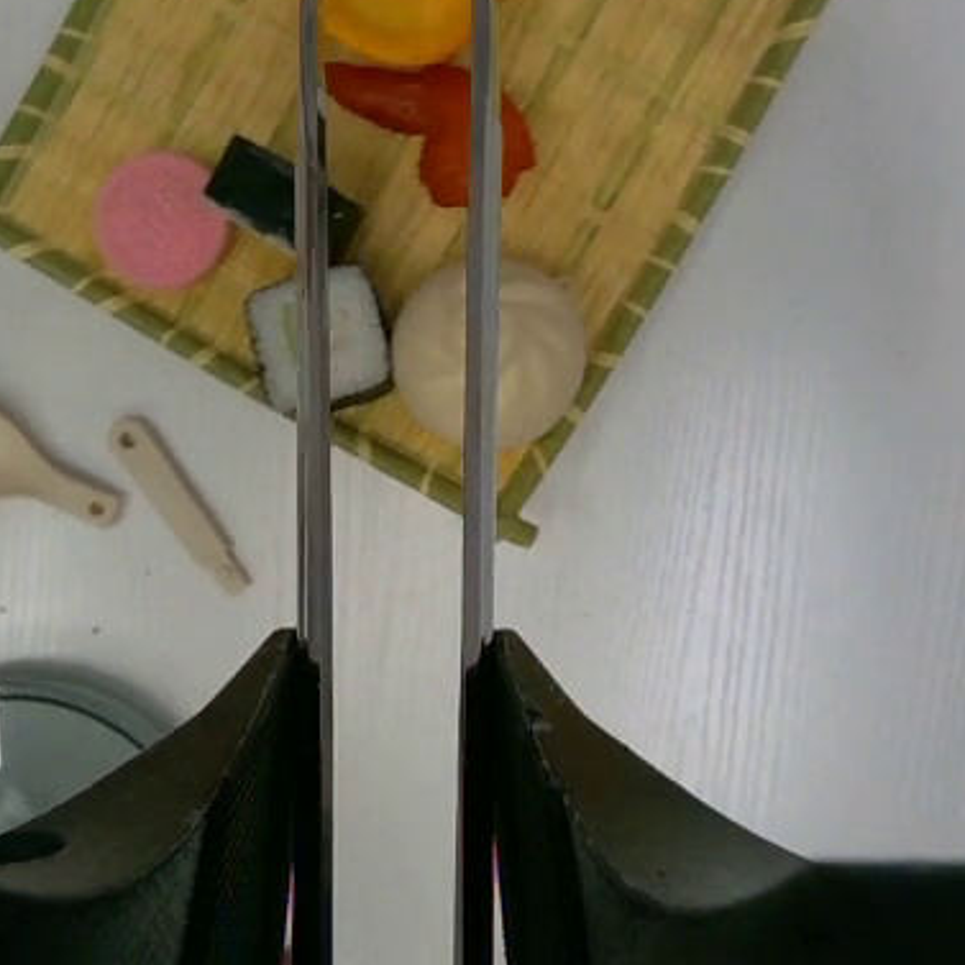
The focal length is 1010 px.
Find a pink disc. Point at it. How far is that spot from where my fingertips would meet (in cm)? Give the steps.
Where the fingertips would meet: pixel (394, 639), depth ≈ 14.9 cm
Pink disc: pixel (159, 236), depth ≈ 32.5 cm
Forward = object depth - fingertip depth = 32.5 - 14.9 = 17.6 cm
Right of the fingertips ≈ -8.1 cm
Down from the fingertips ≈ -10.7 cm
Distance = √(forward² + right² + down²) = √(17.6² + (-8.1)² + (-10.7)²) = 22.1 cm
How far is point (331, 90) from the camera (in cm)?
32.2
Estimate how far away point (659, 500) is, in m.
0.337
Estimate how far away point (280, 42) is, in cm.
32.4
